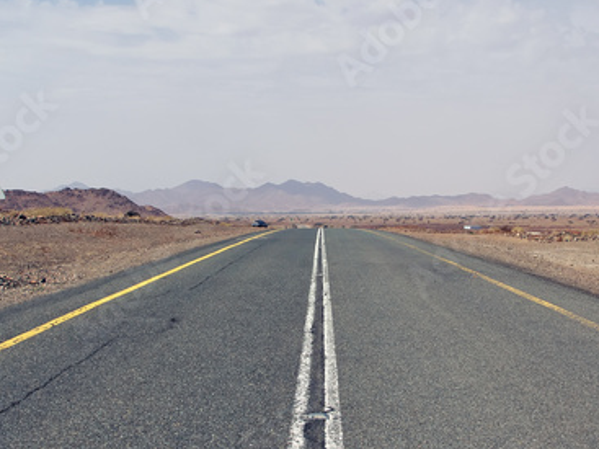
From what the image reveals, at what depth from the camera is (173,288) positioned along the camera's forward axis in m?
14.5

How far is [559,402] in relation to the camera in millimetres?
6083

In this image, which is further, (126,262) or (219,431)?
(126,262)

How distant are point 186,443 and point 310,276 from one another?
1273cm

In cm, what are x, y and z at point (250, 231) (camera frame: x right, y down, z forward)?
(-392, 66, 6283)

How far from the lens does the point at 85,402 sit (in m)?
6.09

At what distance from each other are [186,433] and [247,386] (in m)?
1.52

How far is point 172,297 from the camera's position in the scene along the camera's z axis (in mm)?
12939

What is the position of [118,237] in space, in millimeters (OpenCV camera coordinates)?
(-9331, 763, 40357)

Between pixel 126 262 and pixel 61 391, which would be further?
pixel 126 262

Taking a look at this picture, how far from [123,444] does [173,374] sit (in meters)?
2.13

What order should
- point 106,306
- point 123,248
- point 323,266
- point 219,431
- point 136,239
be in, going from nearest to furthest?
point 219,431, point 106,306, point 323,266, point 123,248, point 136,239

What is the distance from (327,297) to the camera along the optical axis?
13508 mm

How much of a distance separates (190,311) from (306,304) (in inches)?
81.9

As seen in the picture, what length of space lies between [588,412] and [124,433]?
135 inches

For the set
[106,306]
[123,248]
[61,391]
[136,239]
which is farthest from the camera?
[136,239]

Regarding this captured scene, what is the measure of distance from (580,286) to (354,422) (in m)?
11.5

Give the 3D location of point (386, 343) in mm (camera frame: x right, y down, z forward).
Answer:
(1001, 1391, 8878)

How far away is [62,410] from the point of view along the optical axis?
5835 millimetres

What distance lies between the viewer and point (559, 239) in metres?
40.9

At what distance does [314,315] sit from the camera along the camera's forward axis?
36.9 feet

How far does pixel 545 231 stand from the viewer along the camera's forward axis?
52.6 meters

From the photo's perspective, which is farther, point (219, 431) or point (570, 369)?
point (570, 369)
